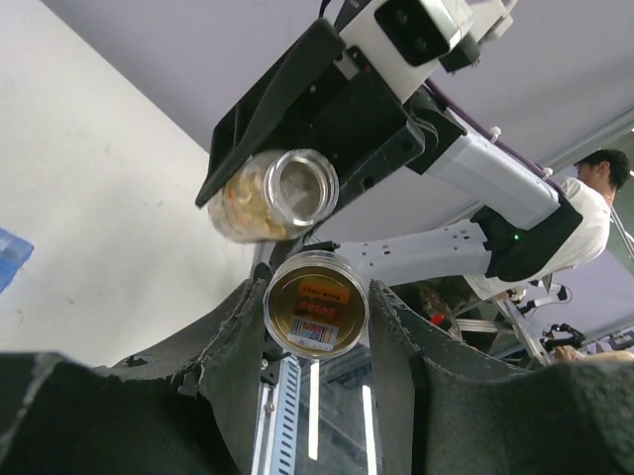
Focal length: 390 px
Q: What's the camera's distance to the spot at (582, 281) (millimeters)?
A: 3050 millimeters
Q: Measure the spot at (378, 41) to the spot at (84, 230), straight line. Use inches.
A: 13.9 inches
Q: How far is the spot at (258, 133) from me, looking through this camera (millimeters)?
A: 217 millimeters
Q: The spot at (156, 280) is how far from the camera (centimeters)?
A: 45.0 centimeters
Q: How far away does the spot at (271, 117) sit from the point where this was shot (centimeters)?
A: 21.9 centimeters
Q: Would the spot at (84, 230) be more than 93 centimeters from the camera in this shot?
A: No
